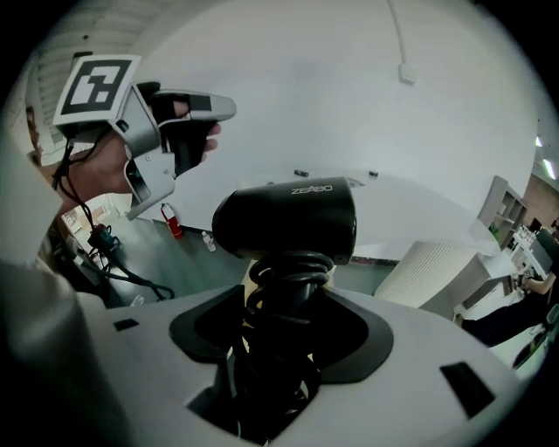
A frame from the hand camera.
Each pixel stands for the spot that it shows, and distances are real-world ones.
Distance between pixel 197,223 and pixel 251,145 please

1.015 metres

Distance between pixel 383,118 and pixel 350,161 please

0.289 metres

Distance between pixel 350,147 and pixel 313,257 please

0.736 metres

